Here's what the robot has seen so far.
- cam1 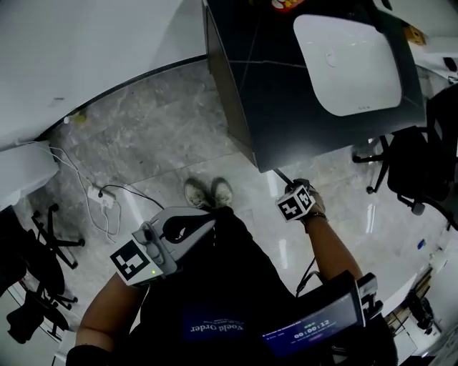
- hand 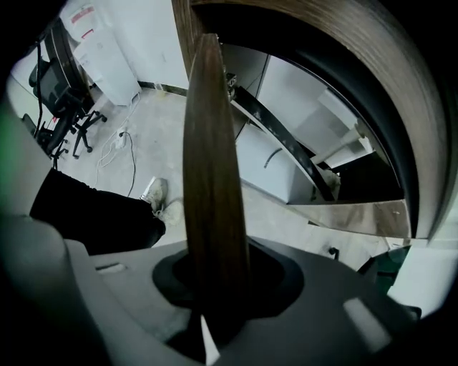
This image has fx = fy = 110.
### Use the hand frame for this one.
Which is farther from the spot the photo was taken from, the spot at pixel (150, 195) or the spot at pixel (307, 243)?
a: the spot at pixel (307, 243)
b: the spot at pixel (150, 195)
a

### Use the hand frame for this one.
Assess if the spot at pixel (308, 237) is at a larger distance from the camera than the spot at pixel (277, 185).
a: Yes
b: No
a

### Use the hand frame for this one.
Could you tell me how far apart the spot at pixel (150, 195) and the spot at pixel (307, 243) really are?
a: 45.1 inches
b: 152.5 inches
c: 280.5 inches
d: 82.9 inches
a

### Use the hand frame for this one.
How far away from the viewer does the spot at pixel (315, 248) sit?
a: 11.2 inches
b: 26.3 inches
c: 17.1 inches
b

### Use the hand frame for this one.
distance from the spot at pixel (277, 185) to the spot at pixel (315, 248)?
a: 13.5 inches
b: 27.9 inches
b

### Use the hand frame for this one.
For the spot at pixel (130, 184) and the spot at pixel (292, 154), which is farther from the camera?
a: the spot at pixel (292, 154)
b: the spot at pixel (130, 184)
b

